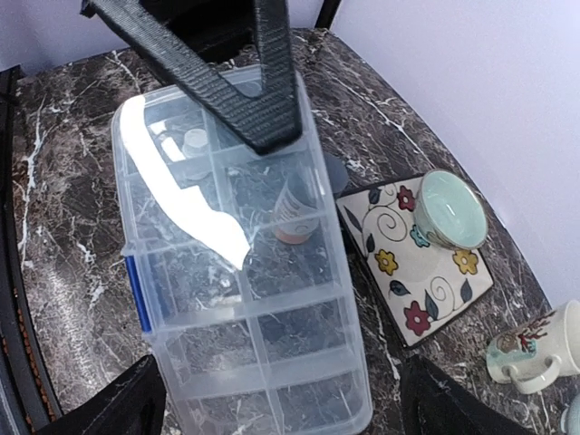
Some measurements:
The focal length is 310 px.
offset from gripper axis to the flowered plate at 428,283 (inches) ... right by 7.4, down by 5.8
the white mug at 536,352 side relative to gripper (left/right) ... right
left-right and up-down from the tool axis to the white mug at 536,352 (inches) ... right by 11.9, down by 6.6
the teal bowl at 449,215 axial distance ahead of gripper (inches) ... 11.7
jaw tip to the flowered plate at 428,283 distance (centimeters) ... 33.4
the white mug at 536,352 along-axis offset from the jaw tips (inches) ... 4.0
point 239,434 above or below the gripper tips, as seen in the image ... below
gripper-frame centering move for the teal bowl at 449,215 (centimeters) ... right by 23.5, down by 7.9
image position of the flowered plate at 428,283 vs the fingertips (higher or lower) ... higher
